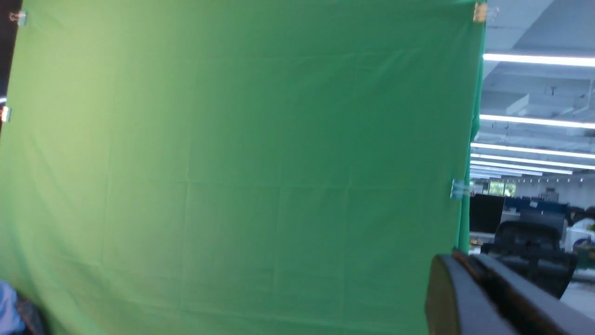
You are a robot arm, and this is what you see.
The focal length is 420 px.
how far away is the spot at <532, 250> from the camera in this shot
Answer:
~2.435 meters
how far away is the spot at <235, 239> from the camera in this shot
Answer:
~0.814 meters
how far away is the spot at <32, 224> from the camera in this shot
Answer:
~0.958 meters
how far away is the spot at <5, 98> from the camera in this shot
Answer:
~1.031 meters
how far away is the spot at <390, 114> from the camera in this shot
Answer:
~0.746 meters
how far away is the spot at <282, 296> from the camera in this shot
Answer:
~0.775 meters
